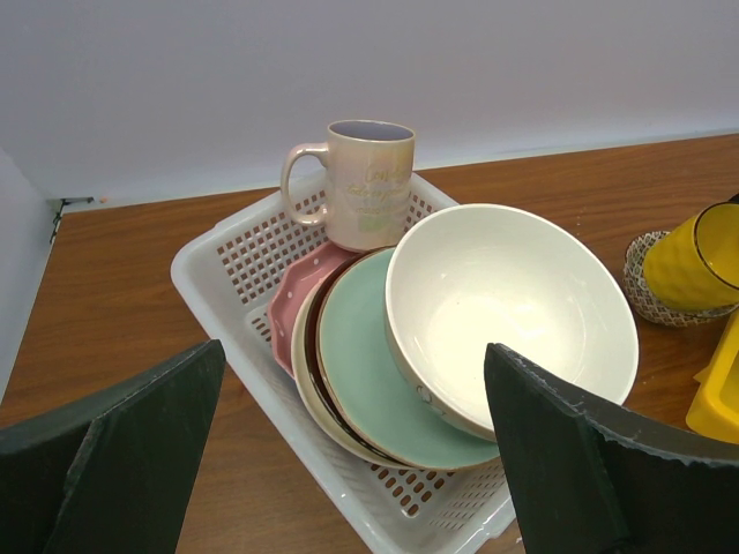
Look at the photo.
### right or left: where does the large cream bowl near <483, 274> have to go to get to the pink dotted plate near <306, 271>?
left

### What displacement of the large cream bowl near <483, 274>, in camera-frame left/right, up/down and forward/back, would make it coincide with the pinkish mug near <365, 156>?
left: 0.100 meters / up: 0.106 meters / forward: 0.027 meters

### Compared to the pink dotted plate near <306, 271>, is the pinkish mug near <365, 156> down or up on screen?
up

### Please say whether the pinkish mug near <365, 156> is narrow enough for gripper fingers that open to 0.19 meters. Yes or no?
yes

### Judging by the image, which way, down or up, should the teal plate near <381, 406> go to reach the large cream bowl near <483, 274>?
up

